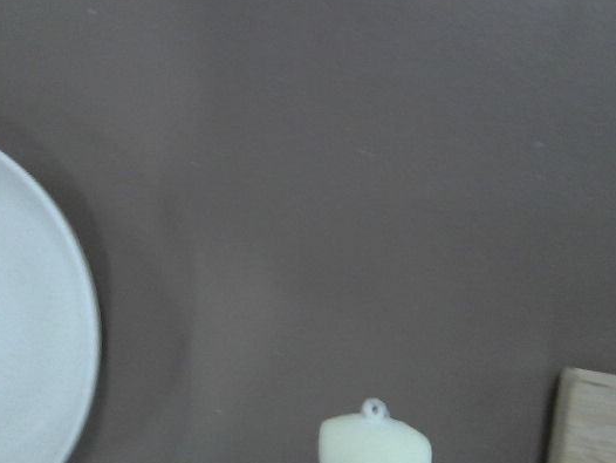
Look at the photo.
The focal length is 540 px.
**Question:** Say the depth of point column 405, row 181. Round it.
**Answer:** About 10in

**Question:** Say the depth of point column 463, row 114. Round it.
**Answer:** About 10in

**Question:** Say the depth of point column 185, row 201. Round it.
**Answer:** About 11in

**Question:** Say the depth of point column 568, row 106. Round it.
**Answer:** About 9in

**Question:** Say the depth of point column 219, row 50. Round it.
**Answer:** About 10in

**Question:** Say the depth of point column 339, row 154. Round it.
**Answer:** About 10in

